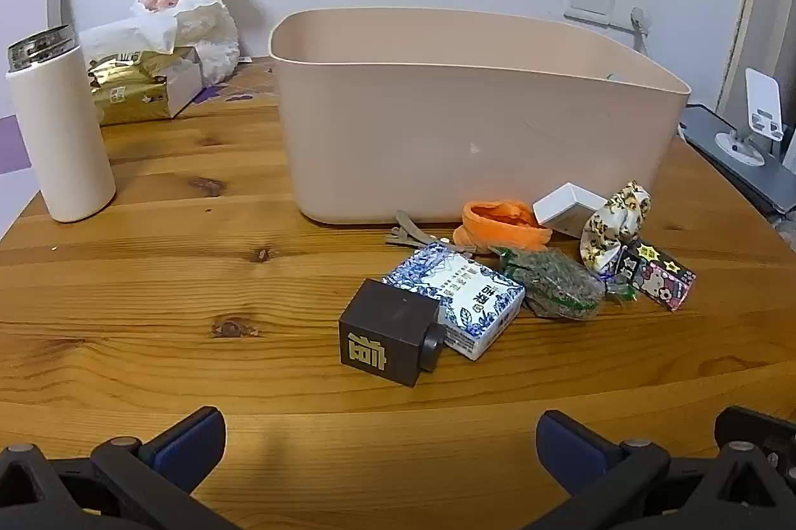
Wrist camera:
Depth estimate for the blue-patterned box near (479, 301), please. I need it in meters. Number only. 0.24
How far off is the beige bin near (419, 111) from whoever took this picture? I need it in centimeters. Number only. 25
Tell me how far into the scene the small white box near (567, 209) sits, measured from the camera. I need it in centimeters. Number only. 27
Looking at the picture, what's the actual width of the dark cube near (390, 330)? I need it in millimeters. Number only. 47
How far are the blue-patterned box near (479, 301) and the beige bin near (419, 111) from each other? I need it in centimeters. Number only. 11
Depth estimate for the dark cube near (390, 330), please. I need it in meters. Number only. 0.21
